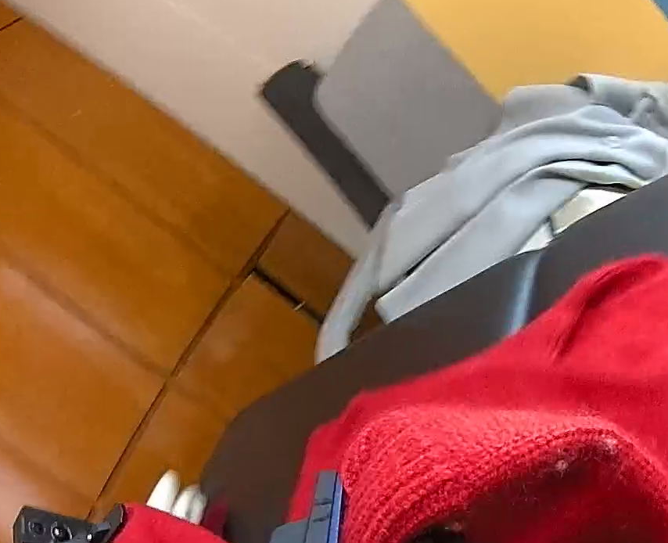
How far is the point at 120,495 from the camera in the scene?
101.5 cm

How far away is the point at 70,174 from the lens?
130.7 cm

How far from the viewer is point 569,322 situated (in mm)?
279

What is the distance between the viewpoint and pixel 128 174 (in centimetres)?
142.1

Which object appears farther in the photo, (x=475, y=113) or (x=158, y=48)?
(x=158, y=48)

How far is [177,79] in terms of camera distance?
1.480 metres

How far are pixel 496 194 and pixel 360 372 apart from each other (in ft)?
1.187

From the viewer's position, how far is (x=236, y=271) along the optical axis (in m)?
1.484

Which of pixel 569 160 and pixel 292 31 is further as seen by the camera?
pixel 292 31

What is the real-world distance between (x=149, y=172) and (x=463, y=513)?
1.568m

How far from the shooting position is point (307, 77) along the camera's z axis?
123.4 cm

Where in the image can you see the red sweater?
(638, 436)

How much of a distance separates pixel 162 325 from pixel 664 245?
48.70 inches

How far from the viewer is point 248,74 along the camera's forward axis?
1388 mm

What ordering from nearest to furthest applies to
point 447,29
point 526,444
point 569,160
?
point 526,444 < point 569,160 < point 447,29

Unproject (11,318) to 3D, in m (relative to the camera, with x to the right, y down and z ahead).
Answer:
(-0.847, 0.085, 1.050)

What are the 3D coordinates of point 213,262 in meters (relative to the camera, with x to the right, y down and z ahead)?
(-0.373, -0.034, 1.457)

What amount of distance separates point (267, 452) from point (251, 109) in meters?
1.145
